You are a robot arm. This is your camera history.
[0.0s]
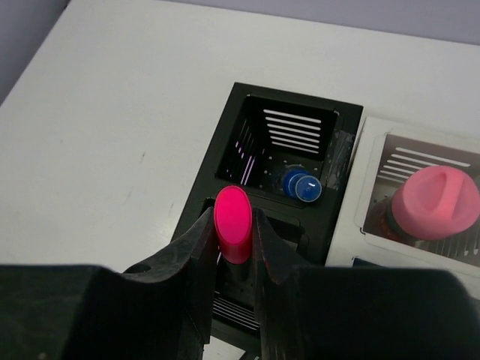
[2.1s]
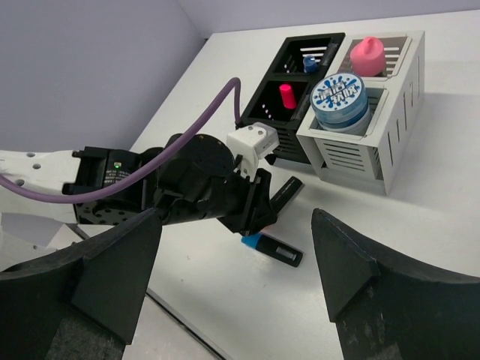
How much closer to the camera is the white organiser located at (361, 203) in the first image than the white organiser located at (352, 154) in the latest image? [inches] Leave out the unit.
7.5

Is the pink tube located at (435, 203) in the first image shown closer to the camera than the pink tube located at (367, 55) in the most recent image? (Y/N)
Y

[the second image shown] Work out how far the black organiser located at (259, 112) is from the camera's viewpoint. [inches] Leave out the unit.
18.7

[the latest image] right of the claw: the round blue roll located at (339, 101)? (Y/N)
Y

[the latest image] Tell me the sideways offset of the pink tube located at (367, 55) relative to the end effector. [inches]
right by 6.2

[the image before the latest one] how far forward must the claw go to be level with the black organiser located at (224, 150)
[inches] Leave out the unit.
3.3

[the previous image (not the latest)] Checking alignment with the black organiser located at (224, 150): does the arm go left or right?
left

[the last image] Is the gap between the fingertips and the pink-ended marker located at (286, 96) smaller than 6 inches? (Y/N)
N

